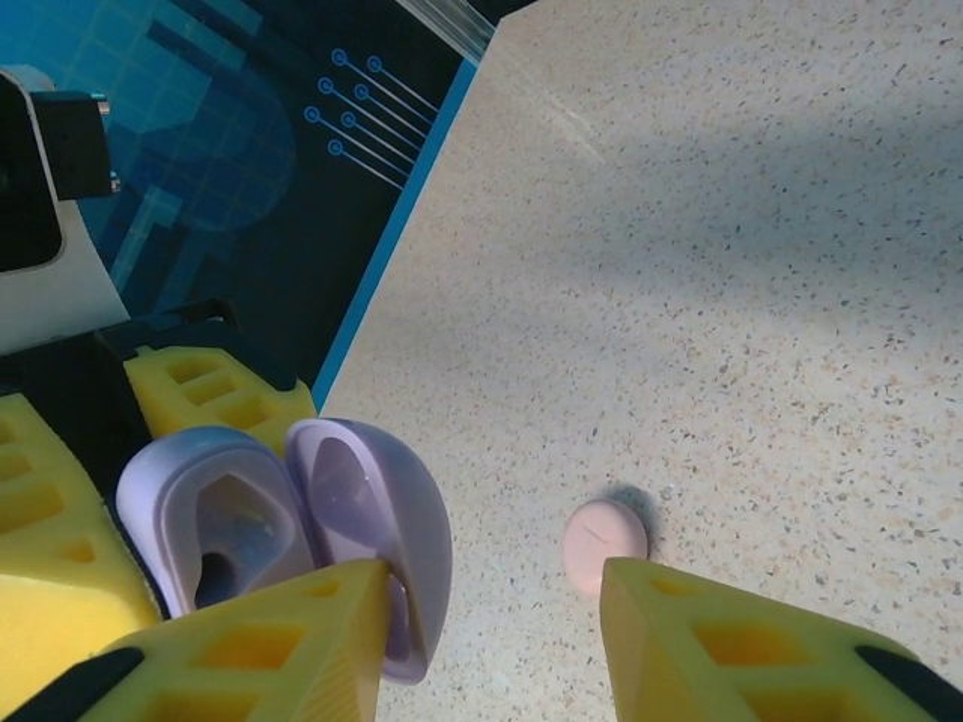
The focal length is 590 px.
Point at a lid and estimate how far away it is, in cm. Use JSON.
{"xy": [373, 525], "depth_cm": 8.6}
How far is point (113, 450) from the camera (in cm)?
14.4
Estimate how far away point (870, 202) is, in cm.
27.7
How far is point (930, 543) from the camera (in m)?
0.215
